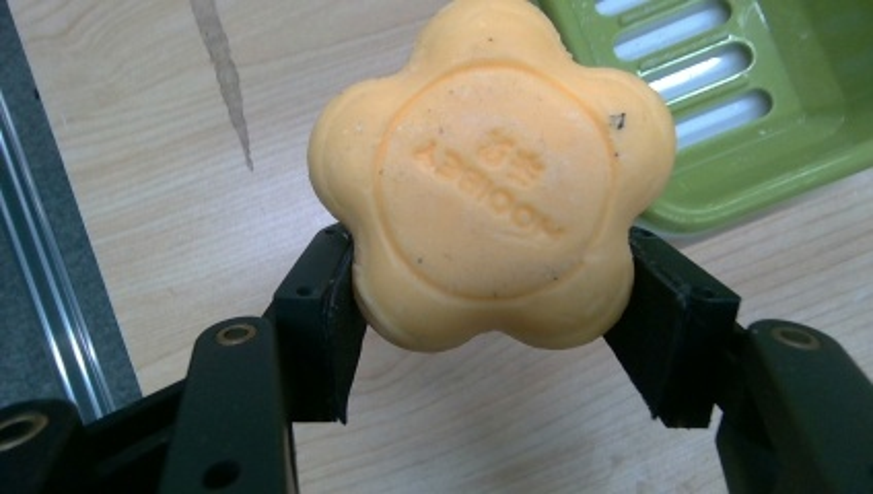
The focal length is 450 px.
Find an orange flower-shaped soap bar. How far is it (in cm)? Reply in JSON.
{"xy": [493, 155], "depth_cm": 6.7}
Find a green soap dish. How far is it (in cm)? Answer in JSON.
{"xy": [756, 66], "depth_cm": 15.3}
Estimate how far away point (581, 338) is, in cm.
7.6
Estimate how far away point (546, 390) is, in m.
0.161
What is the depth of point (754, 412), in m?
0.065
